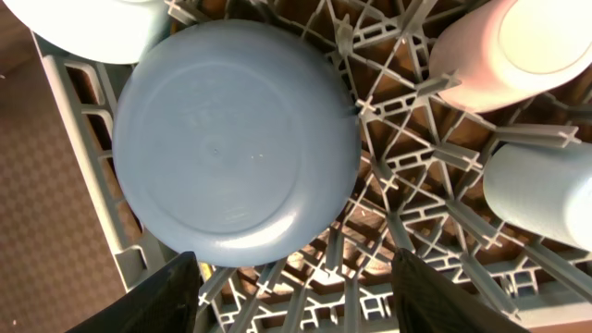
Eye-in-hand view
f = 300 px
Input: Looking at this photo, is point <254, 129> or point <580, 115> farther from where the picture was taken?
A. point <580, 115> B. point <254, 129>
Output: A. point <580, 115>
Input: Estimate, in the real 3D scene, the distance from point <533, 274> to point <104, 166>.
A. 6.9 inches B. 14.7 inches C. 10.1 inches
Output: B. 14.7 inches
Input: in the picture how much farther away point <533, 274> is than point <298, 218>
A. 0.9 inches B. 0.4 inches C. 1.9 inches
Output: C. 1.9 inches
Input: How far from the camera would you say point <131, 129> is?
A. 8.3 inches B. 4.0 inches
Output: A. 8.3 inches
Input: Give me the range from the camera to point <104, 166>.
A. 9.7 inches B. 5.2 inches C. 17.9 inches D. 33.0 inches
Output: A. 9.7 inches
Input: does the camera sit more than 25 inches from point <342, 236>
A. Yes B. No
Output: B. No
